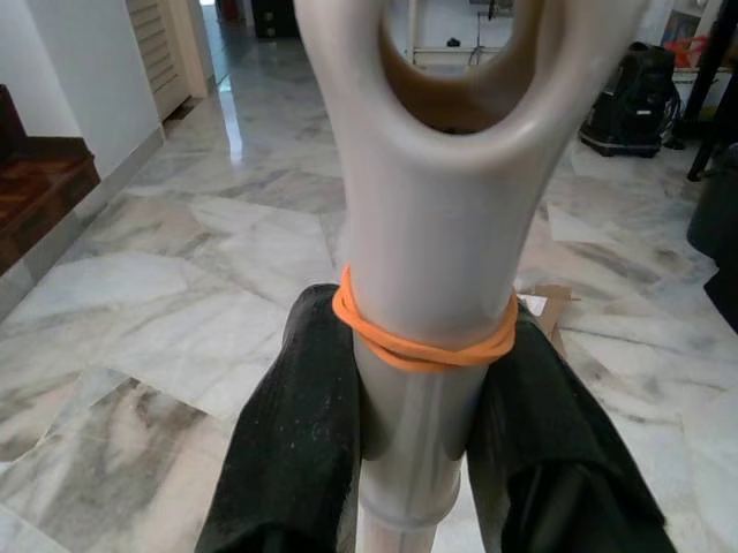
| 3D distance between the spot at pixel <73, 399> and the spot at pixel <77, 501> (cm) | 25 |
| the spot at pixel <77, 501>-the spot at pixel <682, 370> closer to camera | spot at pixel <77, 501> |
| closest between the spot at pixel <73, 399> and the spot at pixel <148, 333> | spot at pixel <73, 399> |
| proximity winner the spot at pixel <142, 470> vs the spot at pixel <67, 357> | spot at pixel <142, 470> |
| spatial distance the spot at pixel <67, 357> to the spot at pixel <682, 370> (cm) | 141 |
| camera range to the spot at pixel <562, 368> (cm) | 8 |
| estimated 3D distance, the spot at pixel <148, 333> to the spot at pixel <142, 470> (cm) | 38 |
